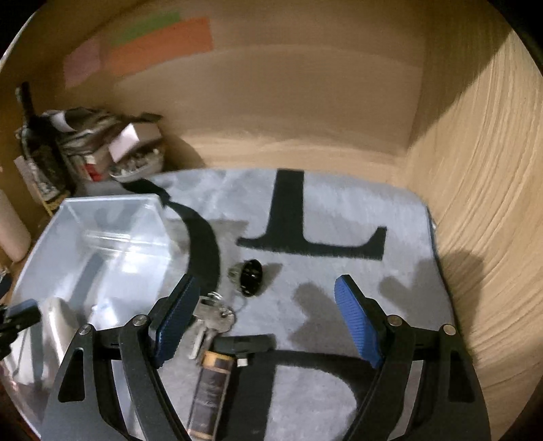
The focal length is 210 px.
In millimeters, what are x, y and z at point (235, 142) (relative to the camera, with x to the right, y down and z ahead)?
(-52, -139, 330)

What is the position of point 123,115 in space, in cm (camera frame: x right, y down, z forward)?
(-27.8, -21.3, 29.4)

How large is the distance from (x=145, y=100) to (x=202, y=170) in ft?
0.590

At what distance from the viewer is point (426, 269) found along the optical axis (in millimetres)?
183

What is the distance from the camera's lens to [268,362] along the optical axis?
14.0 cm

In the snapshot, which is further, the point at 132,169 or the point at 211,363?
the point at 132,169

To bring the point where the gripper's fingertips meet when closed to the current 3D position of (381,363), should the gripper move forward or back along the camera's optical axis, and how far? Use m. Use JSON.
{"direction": "back", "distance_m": 0.074}

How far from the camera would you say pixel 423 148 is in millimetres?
223

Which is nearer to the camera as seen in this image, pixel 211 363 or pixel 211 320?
pixel 211 363

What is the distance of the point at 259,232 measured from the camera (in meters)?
0.235

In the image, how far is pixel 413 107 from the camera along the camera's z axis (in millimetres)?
224

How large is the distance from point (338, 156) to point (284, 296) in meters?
0.247

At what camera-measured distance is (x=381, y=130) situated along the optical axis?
0.884ft

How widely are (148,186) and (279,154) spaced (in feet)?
0.715

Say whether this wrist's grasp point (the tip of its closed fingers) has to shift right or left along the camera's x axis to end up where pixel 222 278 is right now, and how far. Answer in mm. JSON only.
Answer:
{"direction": "left", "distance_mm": 43}

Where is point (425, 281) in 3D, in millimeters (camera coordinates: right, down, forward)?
(175, 61, 175)

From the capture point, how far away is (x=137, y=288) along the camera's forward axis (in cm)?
18.2

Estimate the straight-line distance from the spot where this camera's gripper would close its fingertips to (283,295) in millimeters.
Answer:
61

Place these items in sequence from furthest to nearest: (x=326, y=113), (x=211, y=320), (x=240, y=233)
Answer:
1. (x=326, y=113)
2. (x=240, y=233)
3. (x=211, y=320)

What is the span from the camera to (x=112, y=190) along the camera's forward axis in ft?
0.890

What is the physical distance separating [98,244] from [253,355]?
241 mm

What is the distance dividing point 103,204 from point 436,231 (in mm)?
391

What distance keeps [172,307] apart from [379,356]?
8.5 centimetres

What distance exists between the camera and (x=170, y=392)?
11.6 centimetres

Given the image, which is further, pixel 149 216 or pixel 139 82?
pixel 139 82

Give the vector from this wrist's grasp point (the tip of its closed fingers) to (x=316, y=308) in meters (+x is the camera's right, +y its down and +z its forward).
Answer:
(0.043, 0.037, 0.042)

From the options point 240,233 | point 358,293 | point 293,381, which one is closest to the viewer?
point 358,293
